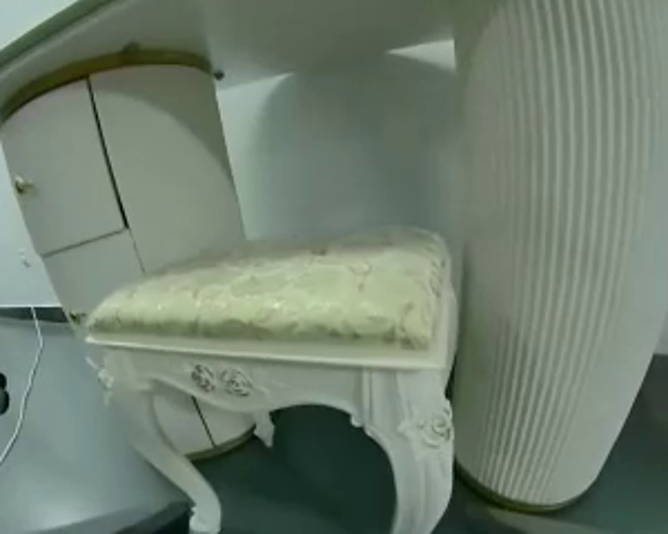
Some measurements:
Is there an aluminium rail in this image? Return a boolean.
false
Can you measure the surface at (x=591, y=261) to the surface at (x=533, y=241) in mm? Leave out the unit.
63
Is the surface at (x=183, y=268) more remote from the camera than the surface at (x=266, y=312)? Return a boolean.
true
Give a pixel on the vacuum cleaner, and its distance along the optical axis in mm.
not in frame
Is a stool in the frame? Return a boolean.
true
